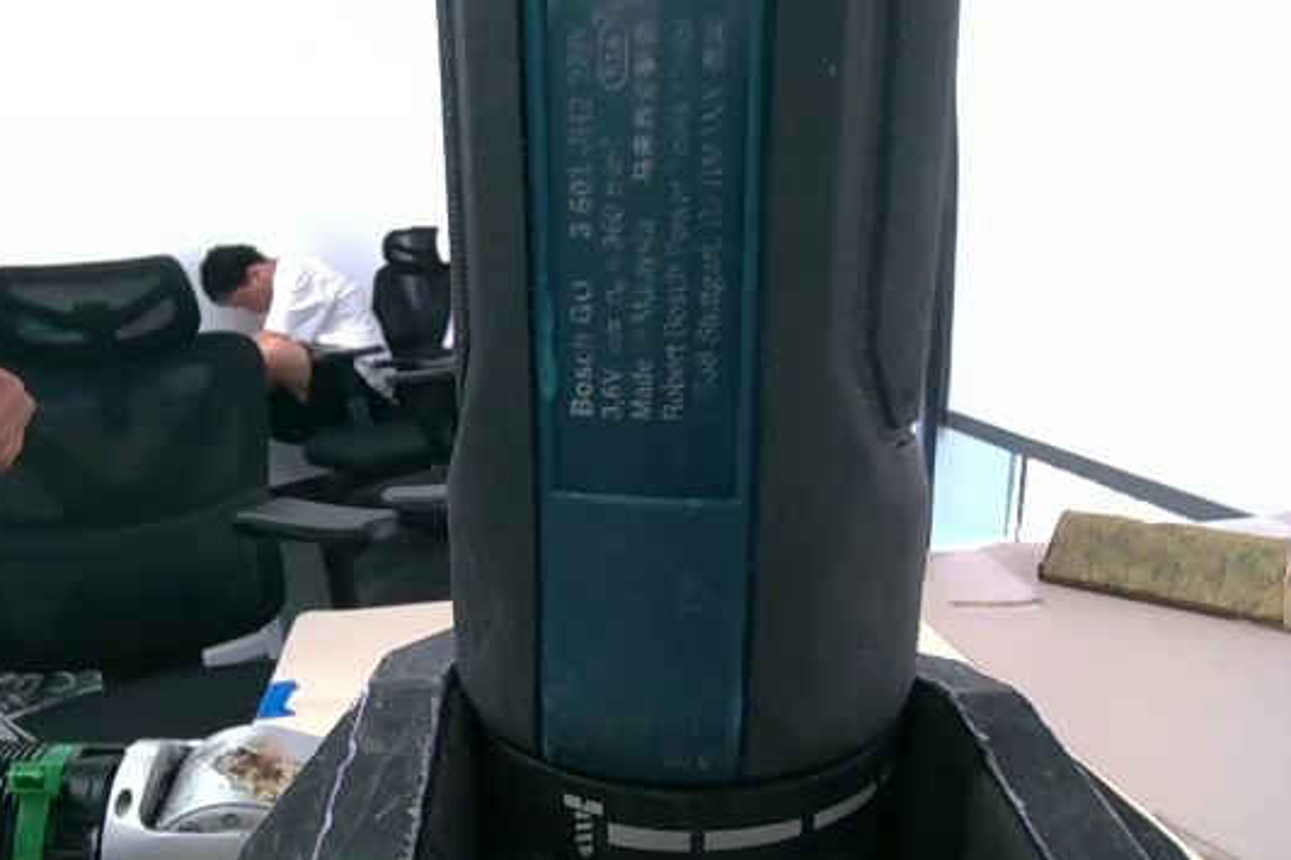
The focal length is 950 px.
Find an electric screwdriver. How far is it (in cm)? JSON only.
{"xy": [698, 168], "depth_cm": 5.8}
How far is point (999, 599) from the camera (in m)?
0.616
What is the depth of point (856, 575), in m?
0.066
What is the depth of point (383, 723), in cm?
7.2
